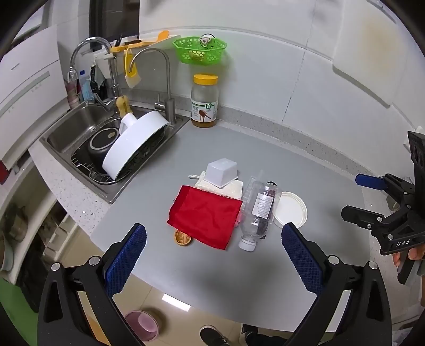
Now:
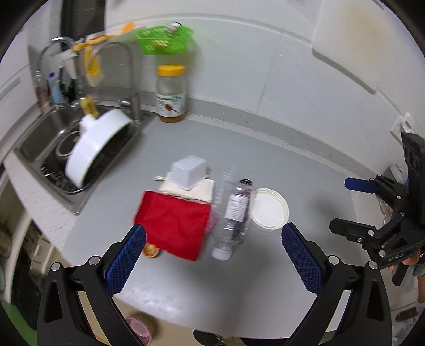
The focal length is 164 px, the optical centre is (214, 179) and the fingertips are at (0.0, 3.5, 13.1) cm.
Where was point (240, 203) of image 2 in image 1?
[266, 202]
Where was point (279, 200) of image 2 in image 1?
[299, 203]
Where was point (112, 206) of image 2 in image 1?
[147, 198]
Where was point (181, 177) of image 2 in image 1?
[216, 176]
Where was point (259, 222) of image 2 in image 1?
[281, 220]
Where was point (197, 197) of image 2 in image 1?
[228, 195]
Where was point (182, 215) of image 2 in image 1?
[216, 208]
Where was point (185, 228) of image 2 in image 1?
[218, 220]
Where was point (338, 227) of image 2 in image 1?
[349, 214]
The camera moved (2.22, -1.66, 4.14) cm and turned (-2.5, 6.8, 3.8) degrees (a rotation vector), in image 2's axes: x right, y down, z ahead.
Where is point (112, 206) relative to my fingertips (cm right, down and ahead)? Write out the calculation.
Same point in image 1: (147, 198)
Lens distortion: too large to triangulate
Depth ≈ 28.6 cm
Right of the camera ≈ -21.0 cm
Down from the camera ≈ 5.5 cm
From the fingertips = (right, down, depth) − fingertips = (-21.0, 5.5, 28.6) − (0.0, 3.5, 13.1) = (-21.0, 2.0, 15.5) cm
Between the fingers? no
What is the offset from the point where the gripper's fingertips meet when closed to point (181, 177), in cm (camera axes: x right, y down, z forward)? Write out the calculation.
Same point in image 1: (216, 176)
Lens distortion: small
Corrected for the turn = (216, 176) rotated by (2.5, -6.8, -3.8) degrees = (196, 169)
Parallax in x = 196 − 181 = 15 px
Pixels from centre = 196 − 214 = -18 px
Depth = (focal length × move right − pixels from centre × move ahead) / parallax = (164 × 2.22 − (-18) × 4.14) / 15 = (364.08 − (-74.52)) / 15 = 438.6 / 15 = 29.2 cm
Right of the camera = (x − centre x) × depth / focal length = (181 − 214) × 29.2 / 164 = -5.9 cm
Down from the camera = (y − centre y) × depth / focal length = (177 − 179) × 29.2 / 164 = -0.4 cm
From the fingertips = (right, down, depth) − fingertips = (-5.9, -0.4, 29.2) − (0.0, 3.5, 13.1) = (-5.9, -3.9, 16.1) cm
Between the fingers? no
